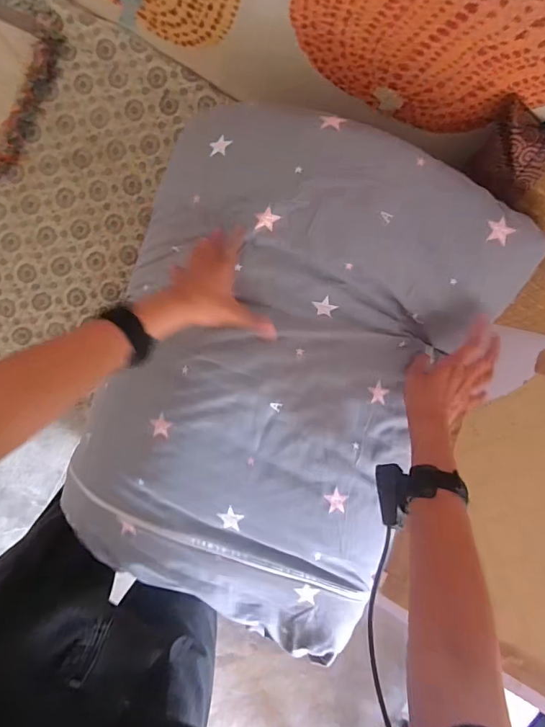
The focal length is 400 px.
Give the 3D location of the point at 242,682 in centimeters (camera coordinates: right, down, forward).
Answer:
(-9.6, 103.1, 132.9)

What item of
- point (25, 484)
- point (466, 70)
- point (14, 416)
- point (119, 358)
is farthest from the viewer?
point (25, 484)

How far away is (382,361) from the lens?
0.53 m

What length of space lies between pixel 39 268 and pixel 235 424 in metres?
0.49

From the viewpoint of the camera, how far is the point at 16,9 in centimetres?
63.8

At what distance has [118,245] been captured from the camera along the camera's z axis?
0.72 meters

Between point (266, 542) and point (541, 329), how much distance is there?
1.850 ft

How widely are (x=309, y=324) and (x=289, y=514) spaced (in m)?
0.24

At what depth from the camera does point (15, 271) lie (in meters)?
0.71

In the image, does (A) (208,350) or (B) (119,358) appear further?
(A) (208,350)

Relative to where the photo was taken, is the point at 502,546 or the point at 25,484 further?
the point at 25,484

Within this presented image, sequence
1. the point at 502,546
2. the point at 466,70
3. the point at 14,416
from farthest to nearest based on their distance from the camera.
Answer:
the point at 502,546
the point at 466,70
the point at 14,416

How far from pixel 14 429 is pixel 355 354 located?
372mm

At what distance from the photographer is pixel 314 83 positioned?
666mm

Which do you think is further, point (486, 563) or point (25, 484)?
point (25, 484)

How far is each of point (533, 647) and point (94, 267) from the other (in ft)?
3.22

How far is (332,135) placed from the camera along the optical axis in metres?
0.49

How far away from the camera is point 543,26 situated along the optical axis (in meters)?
0.37

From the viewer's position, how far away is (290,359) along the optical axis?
0.50 meters

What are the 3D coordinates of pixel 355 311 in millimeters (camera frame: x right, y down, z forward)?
(106, -68, 518)

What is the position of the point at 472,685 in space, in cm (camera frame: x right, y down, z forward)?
(14.7, 23.7, 30.6)

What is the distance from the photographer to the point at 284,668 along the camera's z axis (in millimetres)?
1329

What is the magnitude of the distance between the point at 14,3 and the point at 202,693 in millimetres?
1068
